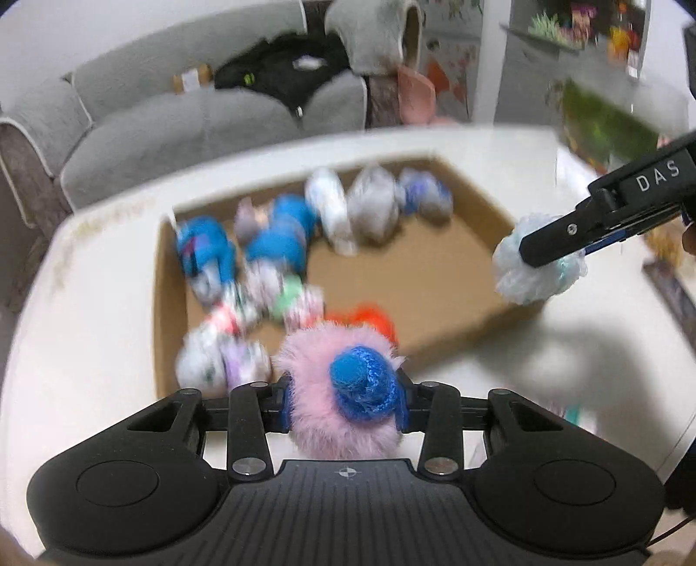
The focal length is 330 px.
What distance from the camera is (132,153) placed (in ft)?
2.52

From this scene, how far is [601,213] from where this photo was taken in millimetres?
131

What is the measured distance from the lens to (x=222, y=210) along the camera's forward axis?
1.022 ft

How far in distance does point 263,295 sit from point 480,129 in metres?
0.53

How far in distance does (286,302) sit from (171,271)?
0.11 metres

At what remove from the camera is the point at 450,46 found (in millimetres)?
1064

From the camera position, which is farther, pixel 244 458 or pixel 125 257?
pixel 125 257

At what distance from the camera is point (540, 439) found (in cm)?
6.5

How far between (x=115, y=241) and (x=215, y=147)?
678mm

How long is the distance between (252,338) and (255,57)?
1.25 metres

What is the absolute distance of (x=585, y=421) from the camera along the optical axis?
200mm

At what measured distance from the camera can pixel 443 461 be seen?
0.208 feet

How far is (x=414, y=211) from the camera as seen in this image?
334 mm

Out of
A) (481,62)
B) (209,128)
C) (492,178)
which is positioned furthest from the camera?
(481,62)

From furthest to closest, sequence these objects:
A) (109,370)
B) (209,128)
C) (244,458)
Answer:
1. (209,128)
2. (109,370)
3. (244,458)

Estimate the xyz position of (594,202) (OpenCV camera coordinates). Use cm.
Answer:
(13.6, -5.5, 13.7)

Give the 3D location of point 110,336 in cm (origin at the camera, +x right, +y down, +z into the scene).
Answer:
(-22.5, 3.2, 25.3)

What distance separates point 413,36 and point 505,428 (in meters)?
1.23

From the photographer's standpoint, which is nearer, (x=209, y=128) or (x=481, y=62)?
(x=209, y=128)

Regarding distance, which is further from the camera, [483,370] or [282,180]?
[282,180]

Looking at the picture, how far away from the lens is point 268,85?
87.5 cm

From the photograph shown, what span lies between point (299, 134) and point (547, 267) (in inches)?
38.65

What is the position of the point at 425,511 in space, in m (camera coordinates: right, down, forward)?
(0.014, 0.037, 0.049)
